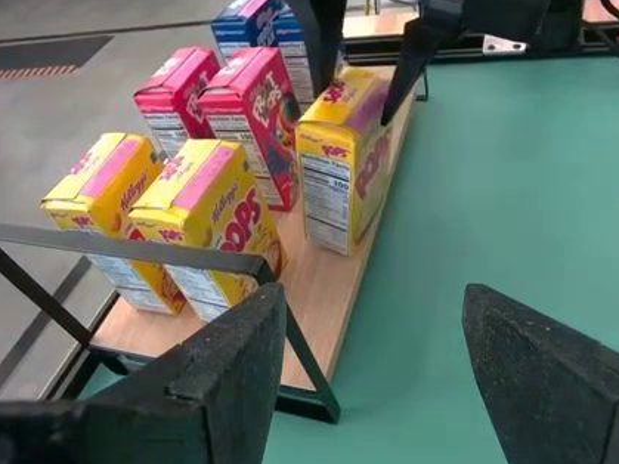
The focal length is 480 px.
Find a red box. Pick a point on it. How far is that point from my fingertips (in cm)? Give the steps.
Where the fingertips would meet: at (376, 304), depth ≈ 11.0 cm
Red box: at (247, 99), depth ≈ 35.2 cm
Forward = object depth - fingertip depth = 35.2 - 11.0 = 24.2 cm
Right of the fingertips ≈ -7.3 cm
Down from the fingertips ≈ -10.8 cm
Straight-line distance = √(forward² + right² + down²) = √(24.2² + (-7.3)² + (-10.8)²) = 27.5 cm
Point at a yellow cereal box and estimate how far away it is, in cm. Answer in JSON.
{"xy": [93, 195], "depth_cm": 29.5}
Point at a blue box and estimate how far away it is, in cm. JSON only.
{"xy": [241, 25], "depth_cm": 44.4}
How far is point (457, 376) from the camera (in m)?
0.341
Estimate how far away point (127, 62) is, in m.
2.933
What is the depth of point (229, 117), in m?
0.360
